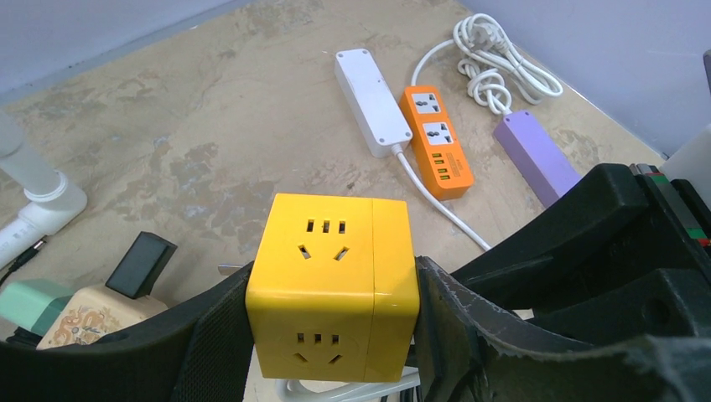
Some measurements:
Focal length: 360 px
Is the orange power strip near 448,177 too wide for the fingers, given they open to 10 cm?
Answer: no
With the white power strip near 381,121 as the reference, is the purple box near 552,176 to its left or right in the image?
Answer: right
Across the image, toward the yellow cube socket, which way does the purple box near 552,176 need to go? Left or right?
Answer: left
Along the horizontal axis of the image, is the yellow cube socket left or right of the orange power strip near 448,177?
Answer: left
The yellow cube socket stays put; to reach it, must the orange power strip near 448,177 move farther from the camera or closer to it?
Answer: closer
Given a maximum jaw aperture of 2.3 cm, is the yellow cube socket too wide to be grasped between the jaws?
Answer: yes
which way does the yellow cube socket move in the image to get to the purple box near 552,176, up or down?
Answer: up
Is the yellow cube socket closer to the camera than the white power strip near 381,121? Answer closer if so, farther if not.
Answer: closer
